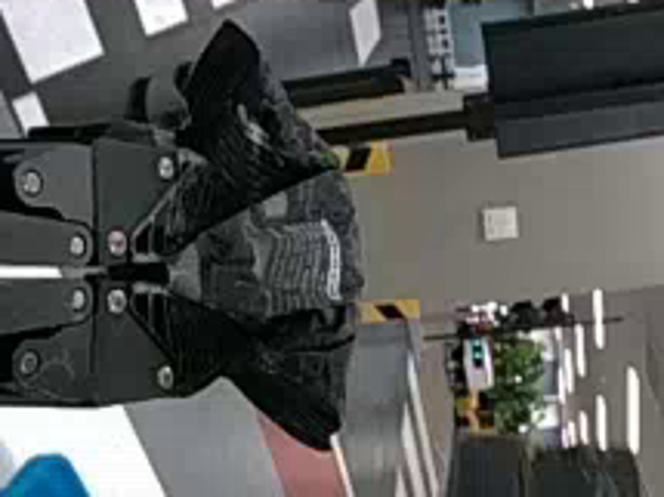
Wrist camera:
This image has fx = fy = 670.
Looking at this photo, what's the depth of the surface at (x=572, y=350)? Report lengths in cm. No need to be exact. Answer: About 773 cm
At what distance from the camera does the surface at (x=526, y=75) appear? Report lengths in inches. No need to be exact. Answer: About 60 in
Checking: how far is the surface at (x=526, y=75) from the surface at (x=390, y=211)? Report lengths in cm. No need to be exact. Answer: About 104 cm
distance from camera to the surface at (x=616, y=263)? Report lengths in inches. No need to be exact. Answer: About 96 in
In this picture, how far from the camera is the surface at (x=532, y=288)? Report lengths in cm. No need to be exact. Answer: About 254 cm
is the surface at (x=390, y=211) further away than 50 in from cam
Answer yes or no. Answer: Yes
